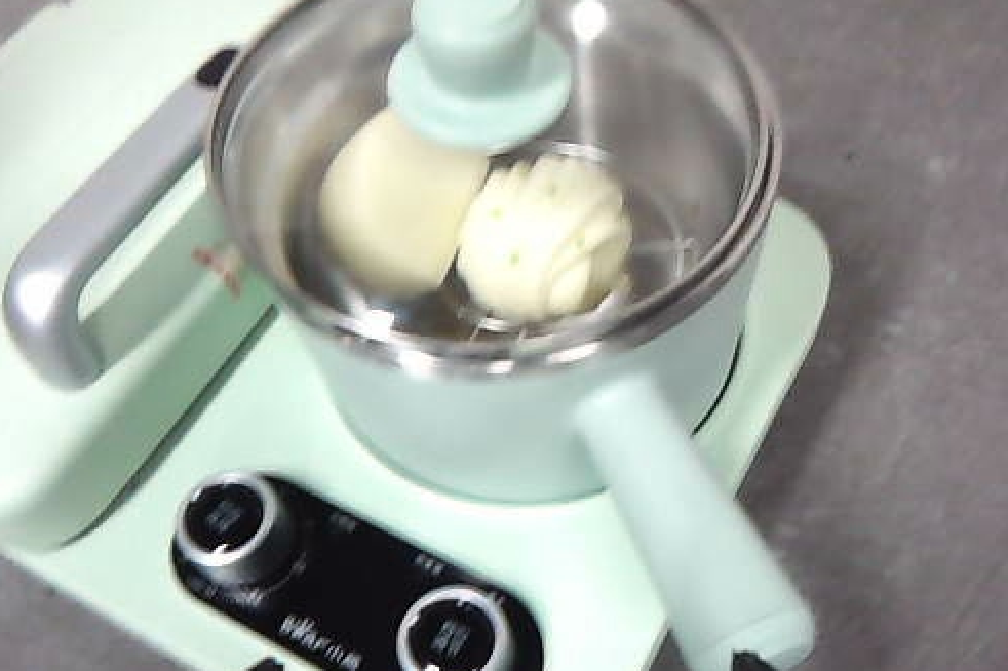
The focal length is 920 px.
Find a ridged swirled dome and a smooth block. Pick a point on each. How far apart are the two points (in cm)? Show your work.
Ridged swirled dome: pixel (543, 237), depth ≈ 28.1 cm
Smooth block: pixel (395, 198), depth ≈ 28.8 cm
Gap across the image ≈ 4.8 cm
Depth gap = 28.8 - 28.1 = 0.7 cm
Total distance = √(gap across the image² + depth gap²) = √(4.8² + 0.7²) = 4.9 cm
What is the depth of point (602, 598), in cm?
28.9
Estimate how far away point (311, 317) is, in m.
0.249
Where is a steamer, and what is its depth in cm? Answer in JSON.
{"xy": [508, 415], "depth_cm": 25.3}
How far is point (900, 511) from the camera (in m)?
0.352
